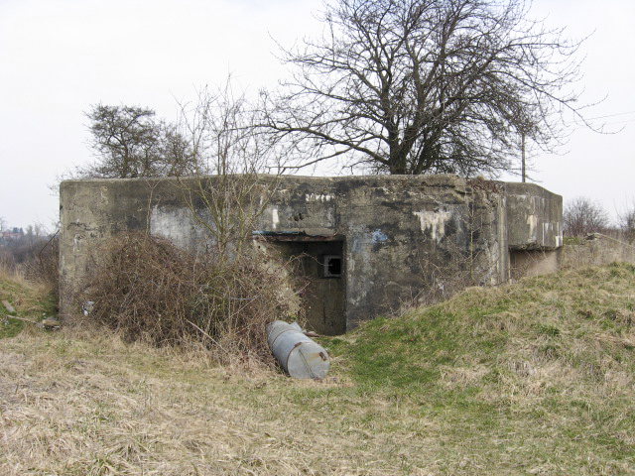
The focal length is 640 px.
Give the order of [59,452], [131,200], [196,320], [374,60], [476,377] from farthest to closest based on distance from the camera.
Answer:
1. [374,60]
2. [131,200]
3. [196,320]
4. [476,377]
5. [59,452]

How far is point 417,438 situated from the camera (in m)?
4.80

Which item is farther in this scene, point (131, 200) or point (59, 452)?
point (131, 200)

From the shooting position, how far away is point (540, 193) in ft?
38.3

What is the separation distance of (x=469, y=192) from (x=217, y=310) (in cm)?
430

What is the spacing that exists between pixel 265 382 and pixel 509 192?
6.33 meters

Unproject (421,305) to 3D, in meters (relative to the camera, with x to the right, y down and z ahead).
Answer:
(1.48, 0.97, 9.20)

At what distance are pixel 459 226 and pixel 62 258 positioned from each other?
6.20 metres

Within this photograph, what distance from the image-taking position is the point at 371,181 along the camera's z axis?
9641 millimetres

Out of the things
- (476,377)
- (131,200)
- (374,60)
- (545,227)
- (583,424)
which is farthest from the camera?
(374,60)

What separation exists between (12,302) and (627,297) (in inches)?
368

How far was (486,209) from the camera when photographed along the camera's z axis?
31.7 ft

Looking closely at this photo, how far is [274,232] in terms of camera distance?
956 centimetres

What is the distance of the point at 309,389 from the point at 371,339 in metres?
2.03

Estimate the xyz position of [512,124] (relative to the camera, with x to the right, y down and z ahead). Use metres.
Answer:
(4.04, -2.35, 13.30)

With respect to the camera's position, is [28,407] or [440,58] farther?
[440,58]

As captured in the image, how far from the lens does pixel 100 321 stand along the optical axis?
830 centimetres

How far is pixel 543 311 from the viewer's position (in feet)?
24.3

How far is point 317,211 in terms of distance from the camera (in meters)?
9.70

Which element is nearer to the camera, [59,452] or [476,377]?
[59,452]

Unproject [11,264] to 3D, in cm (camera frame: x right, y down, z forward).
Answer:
(-822, 71, 1725)

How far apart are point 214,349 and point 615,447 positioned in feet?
14.6

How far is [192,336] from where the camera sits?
303 inches
